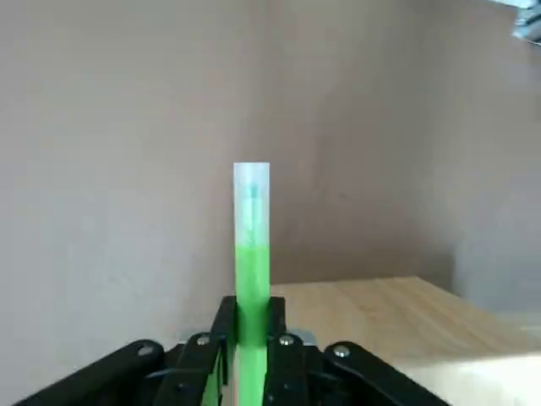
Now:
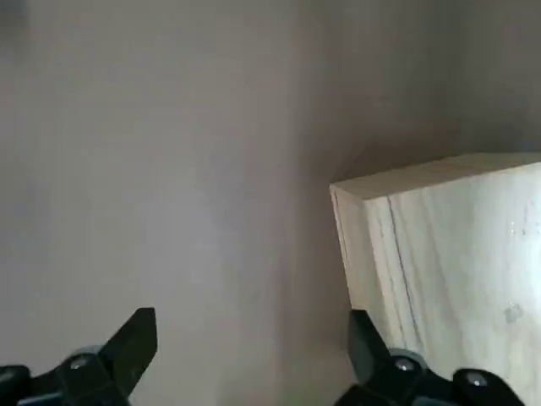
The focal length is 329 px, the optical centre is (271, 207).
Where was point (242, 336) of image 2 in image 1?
out of view
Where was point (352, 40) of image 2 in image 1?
[286, 105]
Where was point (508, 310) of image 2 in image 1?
out of view
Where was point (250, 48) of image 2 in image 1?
[148, 84]
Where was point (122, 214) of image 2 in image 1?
out of view
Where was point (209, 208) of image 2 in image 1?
[45, 288]
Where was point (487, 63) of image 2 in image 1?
[442, 170]
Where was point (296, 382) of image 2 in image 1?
out of view
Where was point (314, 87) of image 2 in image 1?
[226, 154]
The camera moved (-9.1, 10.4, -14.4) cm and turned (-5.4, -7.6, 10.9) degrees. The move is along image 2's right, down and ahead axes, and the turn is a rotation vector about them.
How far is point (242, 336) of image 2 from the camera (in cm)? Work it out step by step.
In image 1: out of view, so can't triangulate
Depth by eye ≈ 62.4 cm
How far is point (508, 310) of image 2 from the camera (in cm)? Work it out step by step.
In image 1: out of view, so can't triangulate
Depth by eye ≈ 42.1 cm
